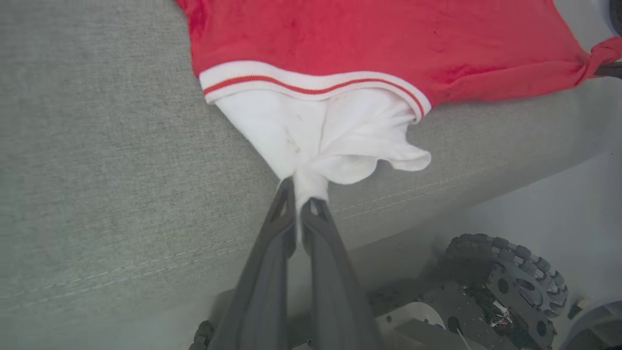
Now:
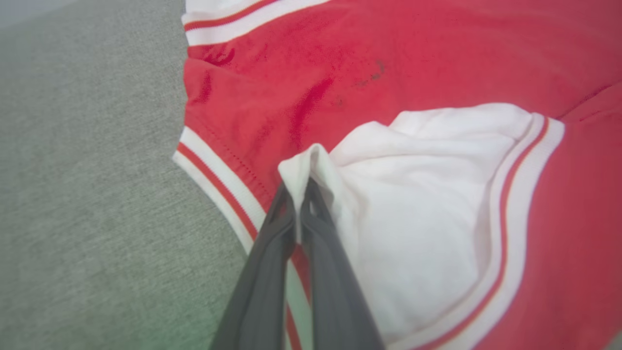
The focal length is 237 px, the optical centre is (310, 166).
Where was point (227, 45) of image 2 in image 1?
out of view
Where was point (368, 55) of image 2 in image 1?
out of view
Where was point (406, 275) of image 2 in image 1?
out of view
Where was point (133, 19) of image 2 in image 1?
out of view
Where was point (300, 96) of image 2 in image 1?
out of view
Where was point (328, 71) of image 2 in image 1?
out of view
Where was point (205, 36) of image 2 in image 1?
out of view
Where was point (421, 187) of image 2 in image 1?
out of view
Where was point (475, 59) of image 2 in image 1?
out of view
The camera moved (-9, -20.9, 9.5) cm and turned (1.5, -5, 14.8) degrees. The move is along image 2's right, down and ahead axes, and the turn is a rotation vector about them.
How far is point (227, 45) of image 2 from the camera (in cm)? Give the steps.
Same point in image 1: out of view, so can't triangulate
Estimated depth ≈ 14.5 cm
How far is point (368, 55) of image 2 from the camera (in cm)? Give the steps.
Same point in image 1: out of view, so can't triangulate
Estimated depth ≈ 14.4 cm
